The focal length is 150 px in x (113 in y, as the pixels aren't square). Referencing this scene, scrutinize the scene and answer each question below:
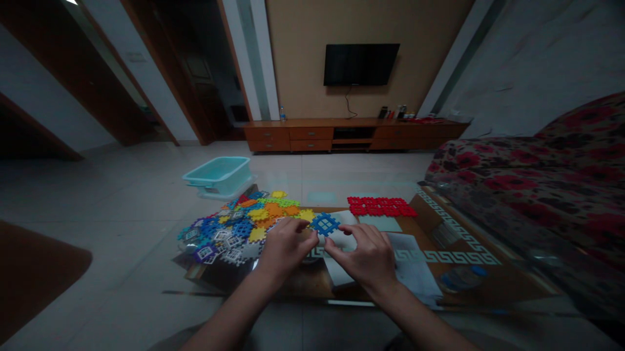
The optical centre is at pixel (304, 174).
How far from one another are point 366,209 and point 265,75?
2.031 meters

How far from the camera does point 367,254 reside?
0.778 feet

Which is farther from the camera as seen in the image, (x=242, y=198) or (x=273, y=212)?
(x=242, y=198)

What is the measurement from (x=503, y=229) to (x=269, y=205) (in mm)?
1214

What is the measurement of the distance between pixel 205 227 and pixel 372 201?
598 mm

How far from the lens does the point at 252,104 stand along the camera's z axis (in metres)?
1.846

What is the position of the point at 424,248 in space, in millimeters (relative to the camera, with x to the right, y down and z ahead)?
(611, 499, 768)

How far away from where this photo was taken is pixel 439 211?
0.550 meters

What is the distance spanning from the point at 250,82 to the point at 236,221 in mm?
2002

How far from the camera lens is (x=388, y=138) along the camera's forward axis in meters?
1.831

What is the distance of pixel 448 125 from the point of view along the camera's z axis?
175.8 cm

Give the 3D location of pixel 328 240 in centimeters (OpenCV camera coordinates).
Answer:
(4.8, 17.1, 29.7)

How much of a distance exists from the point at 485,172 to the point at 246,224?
1.254 meters

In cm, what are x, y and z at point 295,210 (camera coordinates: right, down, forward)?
(-3.1, 17.1, 54.2)

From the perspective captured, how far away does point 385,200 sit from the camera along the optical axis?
591 millimetres

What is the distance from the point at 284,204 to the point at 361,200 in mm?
297

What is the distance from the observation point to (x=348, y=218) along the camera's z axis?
68.5cm

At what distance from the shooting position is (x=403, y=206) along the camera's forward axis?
55.8 centimetres

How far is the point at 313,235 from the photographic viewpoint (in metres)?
0.301
